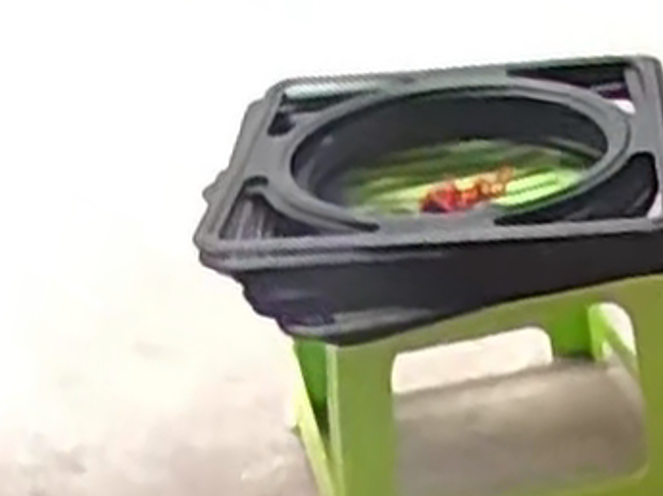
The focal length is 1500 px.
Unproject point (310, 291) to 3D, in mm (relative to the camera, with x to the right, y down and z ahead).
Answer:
(-13, 28, 967)

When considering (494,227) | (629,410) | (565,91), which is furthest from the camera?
(629,410)

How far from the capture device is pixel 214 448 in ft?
4.510

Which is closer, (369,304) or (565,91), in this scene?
(369,304)

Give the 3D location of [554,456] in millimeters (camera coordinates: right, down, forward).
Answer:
(191, 179, 1277)

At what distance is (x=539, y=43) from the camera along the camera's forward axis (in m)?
2.608

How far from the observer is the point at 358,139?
124.9 centimetres

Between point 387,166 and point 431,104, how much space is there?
71 millimetres

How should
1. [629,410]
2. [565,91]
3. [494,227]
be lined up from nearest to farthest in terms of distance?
[494,227] < [565,91] < [629,410]

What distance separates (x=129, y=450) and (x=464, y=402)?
0.306 metres

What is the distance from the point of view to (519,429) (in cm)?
130.1

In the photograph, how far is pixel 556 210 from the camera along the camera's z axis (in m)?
0.957

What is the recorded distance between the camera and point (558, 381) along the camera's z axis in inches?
53.11

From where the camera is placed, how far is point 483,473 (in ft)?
4.279

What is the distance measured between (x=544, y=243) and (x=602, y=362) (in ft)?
1.460

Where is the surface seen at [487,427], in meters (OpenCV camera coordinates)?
(0.138, 0.159, 1.323)

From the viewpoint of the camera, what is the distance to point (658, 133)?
1.010 metres

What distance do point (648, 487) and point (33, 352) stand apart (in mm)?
674

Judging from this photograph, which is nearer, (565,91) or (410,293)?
(410,293)

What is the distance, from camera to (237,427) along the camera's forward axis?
4.564ft

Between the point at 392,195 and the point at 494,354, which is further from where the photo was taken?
the point at 494,354

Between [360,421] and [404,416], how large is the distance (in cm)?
30.5

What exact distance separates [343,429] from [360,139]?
11.06 inches
